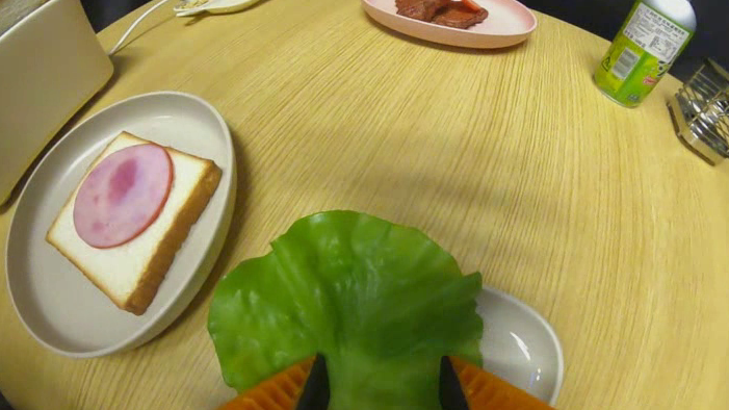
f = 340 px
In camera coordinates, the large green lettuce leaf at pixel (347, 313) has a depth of 5.5 inches.
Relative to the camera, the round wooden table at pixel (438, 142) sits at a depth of 8.7 inches.
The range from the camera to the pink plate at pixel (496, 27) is 12.5 inches.
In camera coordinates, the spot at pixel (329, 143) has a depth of 8.8 inches.
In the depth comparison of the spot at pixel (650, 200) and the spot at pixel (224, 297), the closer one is the spot at pixel (224, 297).
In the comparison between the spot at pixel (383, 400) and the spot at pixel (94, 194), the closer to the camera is the spot at pixel (383, 400).
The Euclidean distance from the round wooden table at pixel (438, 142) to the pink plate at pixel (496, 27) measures 9.1 inches.
